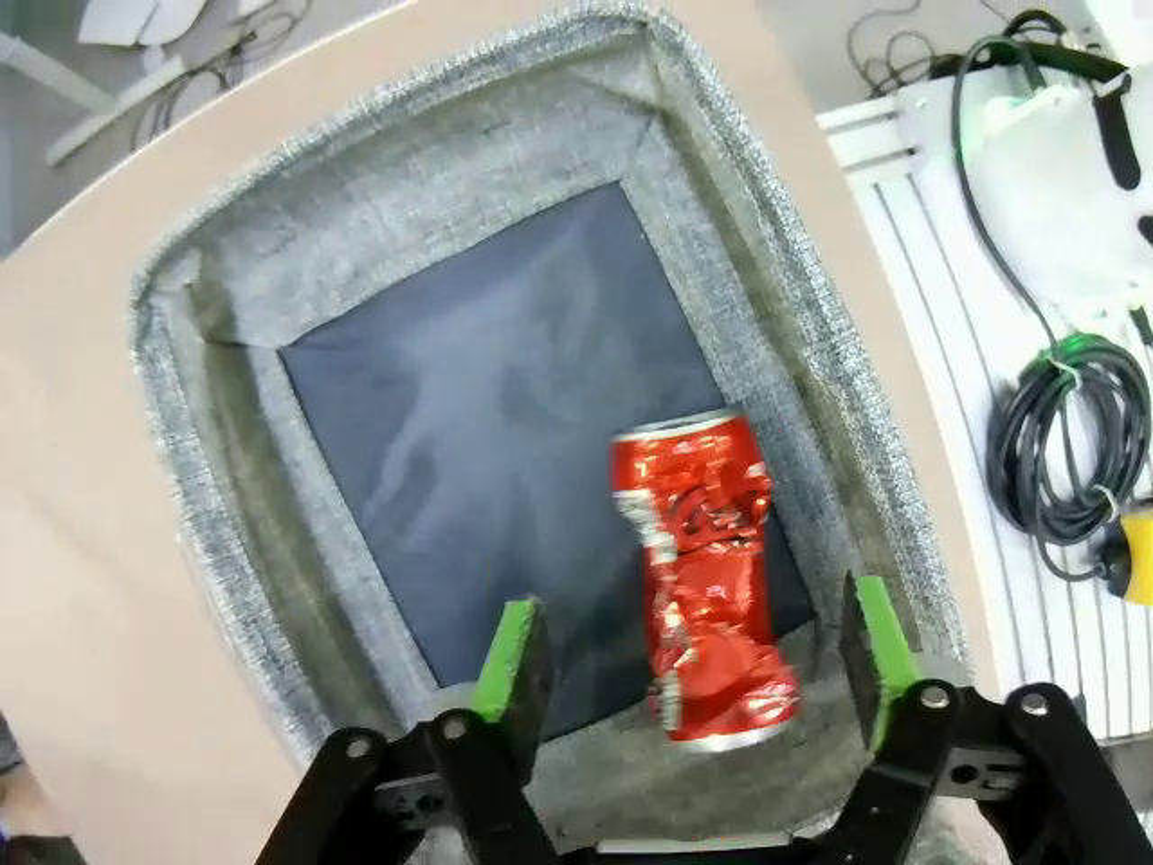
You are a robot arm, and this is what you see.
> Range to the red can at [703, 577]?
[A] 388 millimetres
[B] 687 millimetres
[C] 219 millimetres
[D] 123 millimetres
C
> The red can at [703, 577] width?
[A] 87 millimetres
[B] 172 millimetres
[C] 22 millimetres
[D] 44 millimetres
D
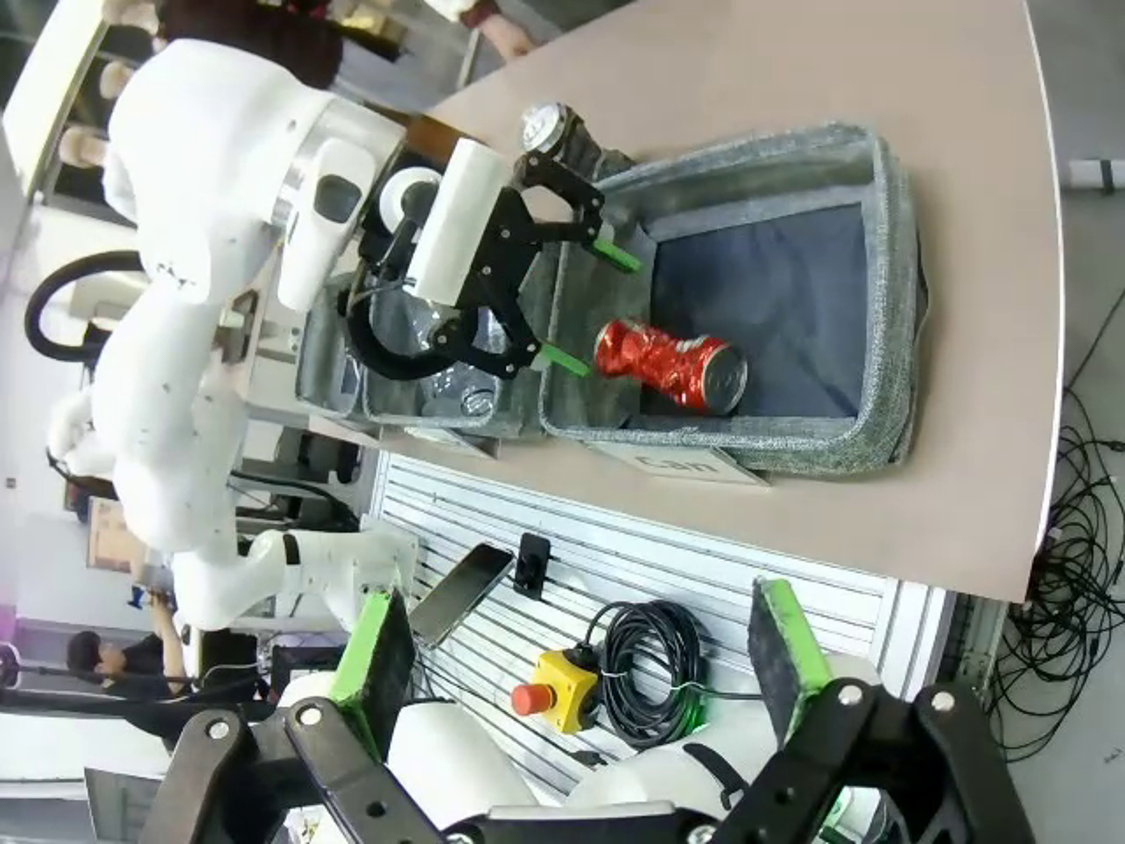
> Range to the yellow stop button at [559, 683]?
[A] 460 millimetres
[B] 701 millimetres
B
